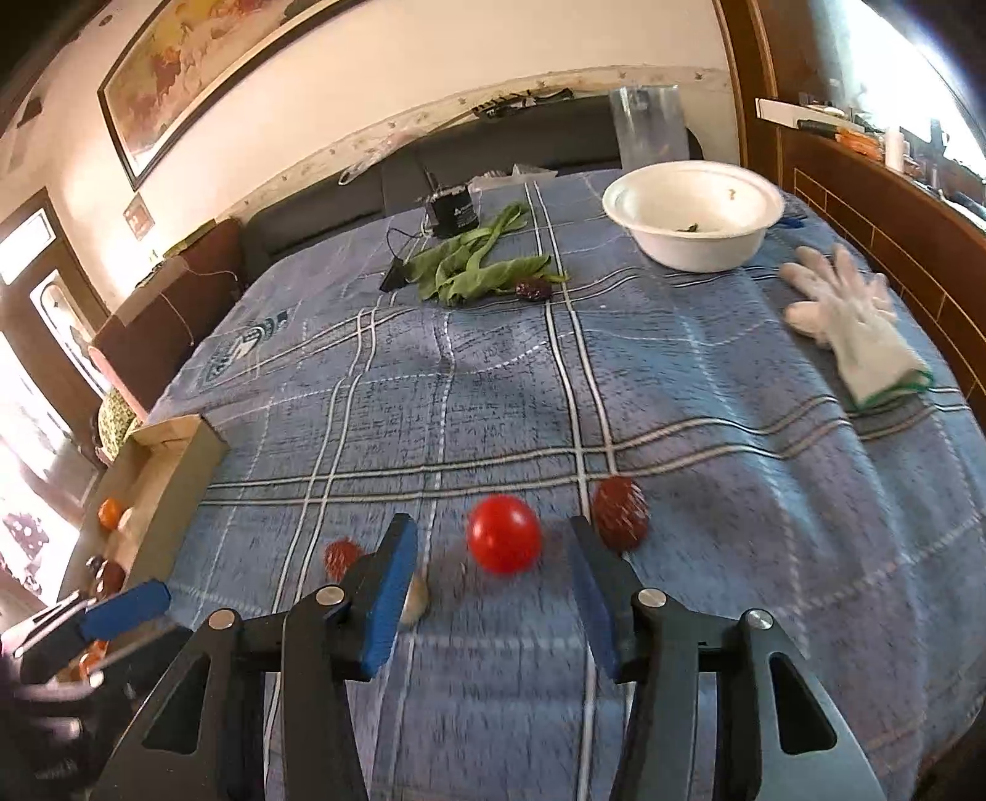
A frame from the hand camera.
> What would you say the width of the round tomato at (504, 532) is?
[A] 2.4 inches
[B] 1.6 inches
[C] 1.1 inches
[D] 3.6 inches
C
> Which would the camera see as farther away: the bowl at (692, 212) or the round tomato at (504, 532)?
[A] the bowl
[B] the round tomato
A
